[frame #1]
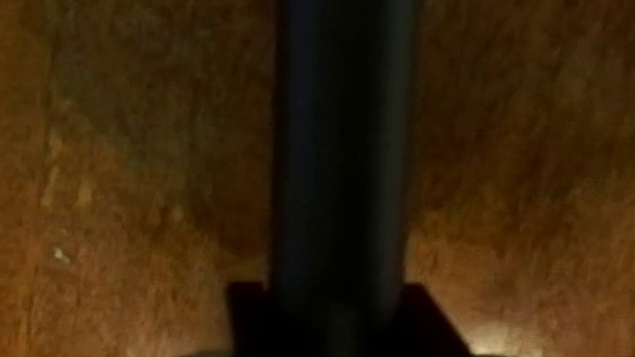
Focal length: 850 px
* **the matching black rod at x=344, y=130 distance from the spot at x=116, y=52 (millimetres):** 66
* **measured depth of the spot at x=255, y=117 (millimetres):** 198
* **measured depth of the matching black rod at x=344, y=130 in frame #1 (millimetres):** 155
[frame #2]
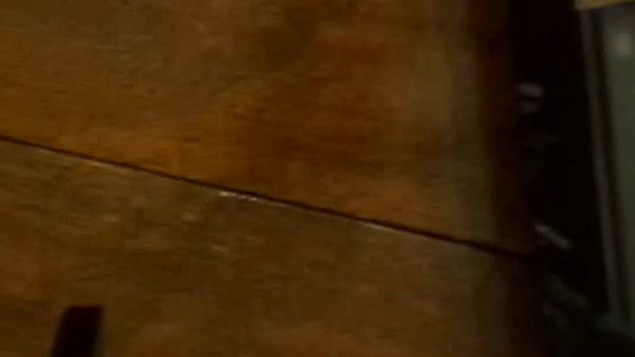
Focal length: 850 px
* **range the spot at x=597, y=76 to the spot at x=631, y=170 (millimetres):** 23
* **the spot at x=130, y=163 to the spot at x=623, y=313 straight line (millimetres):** 156
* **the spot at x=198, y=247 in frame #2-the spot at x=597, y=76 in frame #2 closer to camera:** spot at x=597, y=76 in frame #2
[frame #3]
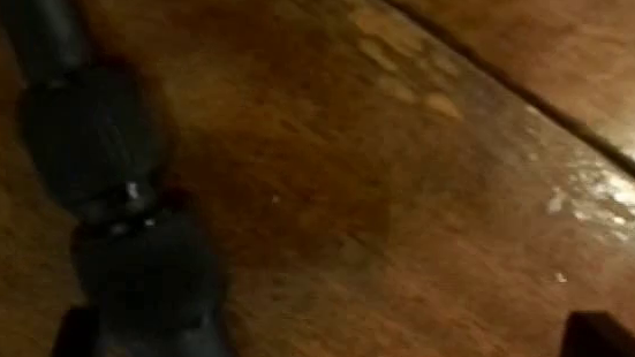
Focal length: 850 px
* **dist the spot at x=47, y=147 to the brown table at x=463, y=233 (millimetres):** 105
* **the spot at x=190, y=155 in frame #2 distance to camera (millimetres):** 285
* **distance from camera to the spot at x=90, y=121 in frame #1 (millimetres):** 194
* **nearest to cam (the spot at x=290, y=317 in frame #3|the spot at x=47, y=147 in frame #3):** spot at x=47, y=147 in frame #3
